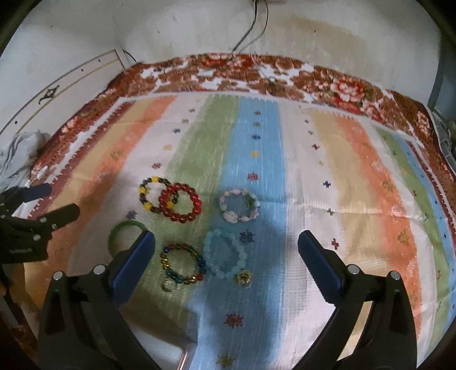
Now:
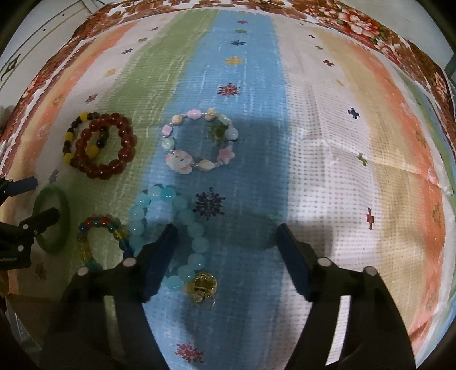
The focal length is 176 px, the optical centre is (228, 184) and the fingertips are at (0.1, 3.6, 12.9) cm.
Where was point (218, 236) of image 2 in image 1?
[251, 251]
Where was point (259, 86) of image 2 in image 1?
[270, 174]
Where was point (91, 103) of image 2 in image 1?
[157, 170]
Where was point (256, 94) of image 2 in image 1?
[269, 179]
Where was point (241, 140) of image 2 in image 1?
[261, 206]
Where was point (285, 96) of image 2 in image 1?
[285, 180]
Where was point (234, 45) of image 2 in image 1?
[254, 139]
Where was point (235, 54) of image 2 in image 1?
[255, 148]
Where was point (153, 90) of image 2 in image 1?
[206, 171]
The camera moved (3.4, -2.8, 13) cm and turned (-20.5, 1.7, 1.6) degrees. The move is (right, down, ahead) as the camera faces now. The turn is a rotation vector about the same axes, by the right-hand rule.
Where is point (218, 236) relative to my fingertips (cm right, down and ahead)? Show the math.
In image 1: (251, 251)
Lens distortion: too large to triangulate
Depth ≈ 11.4 cm
Right of the camera = (x - centre x) * depth / focal length = (218 - 228) * 11.4 / 176 = -0.6 cm
Down from the camera = (y - centre y) * depth / focal length = (236 - 184) * 11.4 / 176 = 3.4 cm
From the fingertips = (right, down, depth) - fingertips = (-0.6, 3.4, 11.4) - (0.1, 3.6, 12.9) = (-0.7, -0.2, -1.5) cm
Between the fingers? yes
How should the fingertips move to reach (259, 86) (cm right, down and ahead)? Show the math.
In image 1: (270, 174)
Lens distortion: too large to triangulate
Depth ≈ 16.0 cm
Right of the camera ≈ 3.3 cm
Down from the camera ≈ -10.1 cm
From the fingertips = (right, down, depth) - fingertips = (3.3, -10.1, 16.0) - (0.1, 3.6, 12.9) = (3.2, -13.7, 3.1) cm
Between the fingers? no
